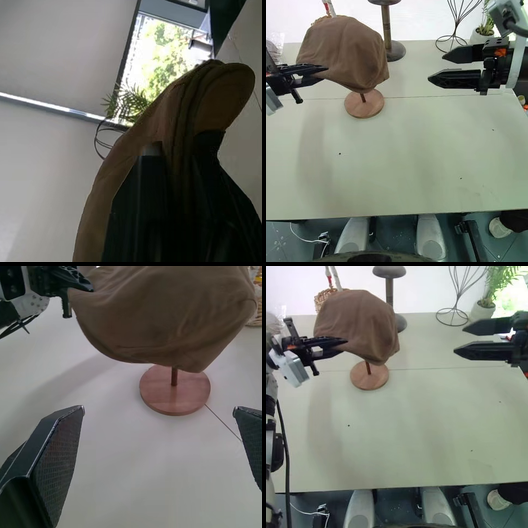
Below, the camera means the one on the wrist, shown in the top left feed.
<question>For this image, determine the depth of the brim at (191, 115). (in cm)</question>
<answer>8.4 cm</answer>
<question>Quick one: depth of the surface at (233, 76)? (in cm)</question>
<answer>8.6 cm</answer>
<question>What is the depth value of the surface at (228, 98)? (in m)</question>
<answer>0.089 m</answer>
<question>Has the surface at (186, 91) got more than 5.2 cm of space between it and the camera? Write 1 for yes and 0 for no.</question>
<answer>1</answer>
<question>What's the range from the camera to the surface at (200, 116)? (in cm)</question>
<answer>8.6 cm</answer>
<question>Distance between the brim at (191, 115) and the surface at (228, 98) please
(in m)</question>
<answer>0.018 m</answer>
